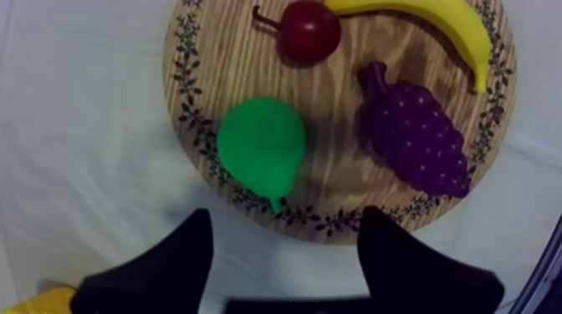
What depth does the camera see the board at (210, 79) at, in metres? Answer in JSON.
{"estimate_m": 0.270}
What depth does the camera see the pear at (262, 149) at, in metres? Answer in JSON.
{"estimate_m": 0.232}
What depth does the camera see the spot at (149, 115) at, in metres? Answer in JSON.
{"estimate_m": 0.289}
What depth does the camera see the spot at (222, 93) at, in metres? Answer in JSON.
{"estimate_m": 0.274}
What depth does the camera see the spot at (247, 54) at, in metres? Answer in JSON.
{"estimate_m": 0.268}
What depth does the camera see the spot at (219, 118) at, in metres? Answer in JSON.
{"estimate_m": 0.278}
